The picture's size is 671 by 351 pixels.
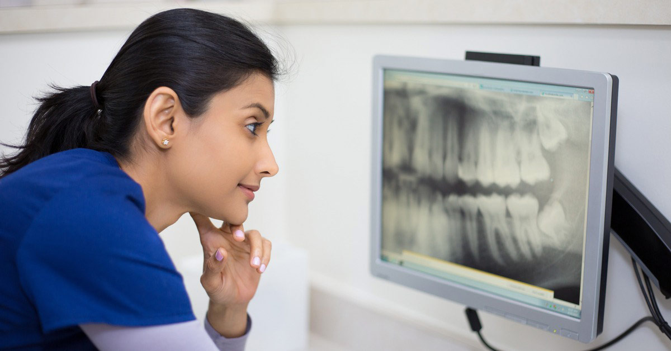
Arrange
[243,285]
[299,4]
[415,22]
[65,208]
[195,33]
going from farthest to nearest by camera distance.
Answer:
1. [299,4]
2. [415,22]
3. [243,285]
4. [195,33]
5. [65,208]

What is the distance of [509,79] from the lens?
0.83 metres

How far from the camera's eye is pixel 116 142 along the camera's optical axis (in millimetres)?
781

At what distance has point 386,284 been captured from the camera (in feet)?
4.39

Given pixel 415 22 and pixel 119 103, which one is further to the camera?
pixel 415 22

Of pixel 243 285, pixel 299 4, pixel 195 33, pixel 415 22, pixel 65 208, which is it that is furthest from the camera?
pixel 299 4

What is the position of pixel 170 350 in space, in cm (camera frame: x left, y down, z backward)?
(17, 18, -64)

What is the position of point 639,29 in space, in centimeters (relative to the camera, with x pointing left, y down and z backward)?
(-44, -21, -88)

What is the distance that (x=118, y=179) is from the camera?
2.26 feet

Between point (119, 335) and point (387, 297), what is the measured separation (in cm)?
81

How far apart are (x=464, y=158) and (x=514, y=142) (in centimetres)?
8

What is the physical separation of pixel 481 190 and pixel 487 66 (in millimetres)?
179

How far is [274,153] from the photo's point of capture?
1.53 meters

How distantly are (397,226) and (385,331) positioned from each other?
14.5 inches

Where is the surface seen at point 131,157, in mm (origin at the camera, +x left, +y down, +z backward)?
(260, -22, -782)

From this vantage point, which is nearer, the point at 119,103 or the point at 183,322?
the point at 183,322

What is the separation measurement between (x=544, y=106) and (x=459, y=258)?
0.88 feet

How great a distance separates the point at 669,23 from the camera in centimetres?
83

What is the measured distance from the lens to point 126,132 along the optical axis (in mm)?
771

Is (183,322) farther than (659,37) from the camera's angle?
No

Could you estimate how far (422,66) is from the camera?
0.92m

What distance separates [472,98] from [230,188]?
1.20 feet

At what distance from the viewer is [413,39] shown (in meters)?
1.21
